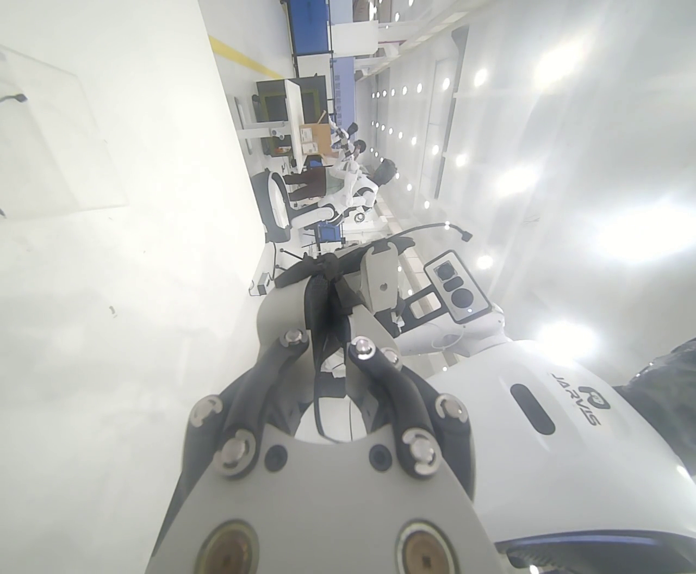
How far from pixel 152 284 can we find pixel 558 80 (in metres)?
5.298

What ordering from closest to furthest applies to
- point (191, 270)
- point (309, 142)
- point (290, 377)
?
point (290, 377)
point (191, 270)
point (309, 142)

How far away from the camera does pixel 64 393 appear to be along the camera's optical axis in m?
0.188

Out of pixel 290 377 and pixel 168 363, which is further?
pixel 168 363

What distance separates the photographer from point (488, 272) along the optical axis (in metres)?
4.814

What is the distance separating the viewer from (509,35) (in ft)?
12.666

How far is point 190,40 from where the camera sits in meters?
0.417

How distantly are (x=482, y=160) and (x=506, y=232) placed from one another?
4.912ft

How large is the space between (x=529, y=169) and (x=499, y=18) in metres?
2.555

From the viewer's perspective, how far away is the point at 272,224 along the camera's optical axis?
7.851 feet

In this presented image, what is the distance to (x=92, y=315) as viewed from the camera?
8.49 inches

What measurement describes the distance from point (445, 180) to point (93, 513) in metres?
6.663

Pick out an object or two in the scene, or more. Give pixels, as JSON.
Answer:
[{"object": "clear tray", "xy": [49, 142]}, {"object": "zip tie", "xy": [316, 403]}]

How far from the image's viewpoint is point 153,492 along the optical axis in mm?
258

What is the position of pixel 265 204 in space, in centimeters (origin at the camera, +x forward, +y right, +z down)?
(227.2, -65.4, -75.9)

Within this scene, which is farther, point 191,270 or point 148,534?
point 191,270

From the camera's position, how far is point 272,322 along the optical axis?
0.387 feet

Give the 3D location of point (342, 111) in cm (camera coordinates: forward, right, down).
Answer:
(582.5, 19.3, -416.1)
